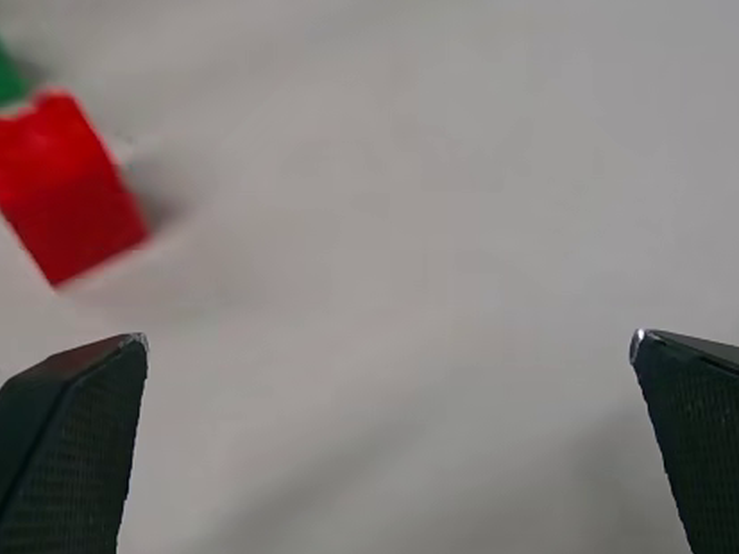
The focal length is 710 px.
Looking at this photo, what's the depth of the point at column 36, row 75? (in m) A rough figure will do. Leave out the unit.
0.24
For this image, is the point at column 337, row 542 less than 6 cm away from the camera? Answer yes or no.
No
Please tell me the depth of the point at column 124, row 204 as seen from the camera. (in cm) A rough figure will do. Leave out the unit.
18
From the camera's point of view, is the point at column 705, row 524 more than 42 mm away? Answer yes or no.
Yes
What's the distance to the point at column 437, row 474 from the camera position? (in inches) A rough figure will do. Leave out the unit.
5
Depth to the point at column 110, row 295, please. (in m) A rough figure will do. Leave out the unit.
0.18
